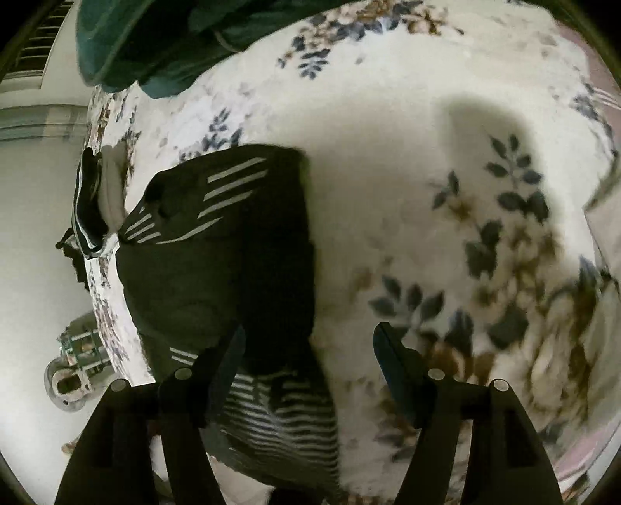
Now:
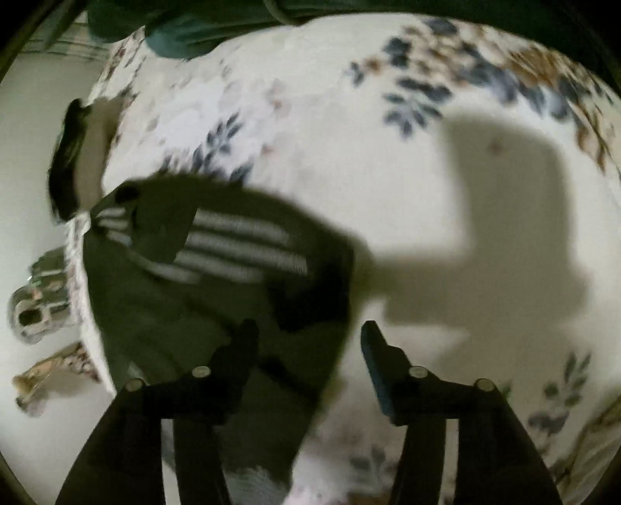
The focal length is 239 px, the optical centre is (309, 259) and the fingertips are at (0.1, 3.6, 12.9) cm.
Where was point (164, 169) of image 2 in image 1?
[182, 162]
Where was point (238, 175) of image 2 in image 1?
[234, 137]
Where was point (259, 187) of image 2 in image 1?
[247, 137]
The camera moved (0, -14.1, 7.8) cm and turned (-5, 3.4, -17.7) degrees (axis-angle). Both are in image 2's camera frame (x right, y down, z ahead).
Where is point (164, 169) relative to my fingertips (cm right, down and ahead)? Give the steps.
In image 1: (182, 162)
Lens distortion: too large to triangulate
Depth: about 20.9 cm
Right of the camera: about -15.6 cm
Down from the camera: about -9.7 cm
From the fingertips = (right, down, depth) - fingertips = (-15.6, -9.7, 20.9) - (0.1, 3.6, 12.9) = (-15.7, -13.3, 8.0) cm
Between the fingers? no
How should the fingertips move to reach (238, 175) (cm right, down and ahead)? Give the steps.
In image 1: (234, 137)
Lens distortion: too large to triangulate
Depth: about 16.9 cm
Right of the camera: about -5.4 cm
Down from the camera: about -6.4 cm
From the fingertips = (right, down, depth) - fingertips = (-5.4, -6.4, 16.9) - (0.1, 3.6, 12.9) = (-5.5, -10.0, 4.0) cm
Between the fingers? no
